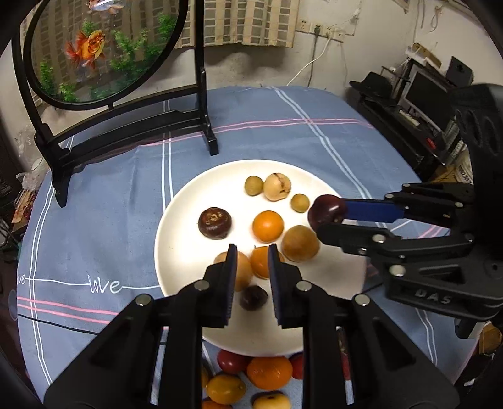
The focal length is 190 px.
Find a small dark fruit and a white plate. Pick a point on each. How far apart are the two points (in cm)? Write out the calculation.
Small dark fruit: pixel (215, 222), depth ≈ 22.3 cm
White plate: pixel (184, 253), depth ≈ 21.2 cm
Offset in the image plane ≈ 5.2 cm
Depth offset = 22.3 − 21.2 = 1.1 cm
Straight-line distance = √(offset in the image plane² + depth offset²) = √(5.2² + 1.1²) = 5.3 cm
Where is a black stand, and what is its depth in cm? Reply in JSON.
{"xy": [154, 125], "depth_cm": 31.3}
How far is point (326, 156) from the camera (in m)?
0.334
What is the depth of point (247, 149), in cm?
34.2
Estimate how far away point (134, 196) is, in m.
0.264
